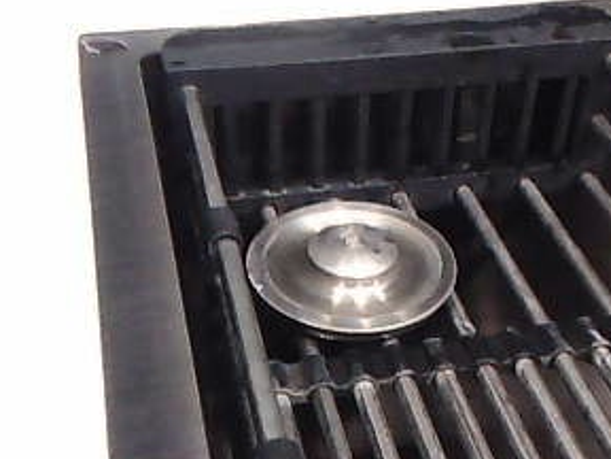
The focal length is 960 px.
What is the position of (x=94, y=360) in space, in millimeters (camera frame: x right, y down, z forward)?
(-59, 37, 271)

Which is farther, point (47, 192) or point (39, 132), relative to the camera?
point (39, 132)

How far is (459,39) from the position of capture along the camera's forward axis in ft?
1.411

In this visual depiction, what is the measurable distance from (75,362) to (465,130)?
9.52 inches

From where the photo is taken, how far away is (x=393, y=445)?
0.333 metres

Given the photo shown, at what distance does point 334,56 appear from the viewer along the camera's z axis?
41.4cm

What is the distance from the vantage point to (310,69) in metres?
0.413

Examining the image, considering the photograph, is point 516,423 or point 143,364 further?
point 516,423

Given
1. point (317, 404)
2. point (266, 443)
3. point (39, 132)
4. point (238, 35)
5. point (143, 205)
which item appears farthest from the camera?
point (238, 35)

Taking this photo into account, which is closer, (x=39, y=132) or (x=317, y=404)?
(x=317, y=404)

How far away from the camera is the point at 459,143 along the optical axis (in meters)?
0.453

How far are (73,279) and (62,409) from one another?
5.5cm

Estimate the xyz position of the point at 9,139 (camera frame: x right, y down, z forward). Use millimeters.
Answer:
(-110, -33, 367)

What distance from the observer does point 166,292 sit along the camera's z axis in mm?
290

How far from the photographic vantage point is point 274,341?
37.9cm

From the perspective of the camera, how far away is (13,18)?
45.5 centimetres

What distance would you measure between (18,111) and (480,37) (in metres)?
0.201

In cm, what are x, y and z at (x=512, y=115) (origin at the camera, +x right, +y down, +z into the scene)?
(9.7, -5.3, 45.0)

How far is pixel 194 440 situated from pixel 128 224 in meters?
0.098

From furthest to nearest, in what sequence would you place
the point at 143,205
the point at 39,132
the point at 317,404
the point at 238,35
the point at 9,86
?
the point at 238,35 → the point at 9,86 → the point at 39,132 → the point at 317,404 → the point at 143,205

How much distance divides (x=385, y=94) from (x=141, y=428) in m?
0.228

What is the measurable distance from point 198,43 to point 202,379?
19.3 centimetres

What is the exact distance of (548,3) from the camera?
462mm
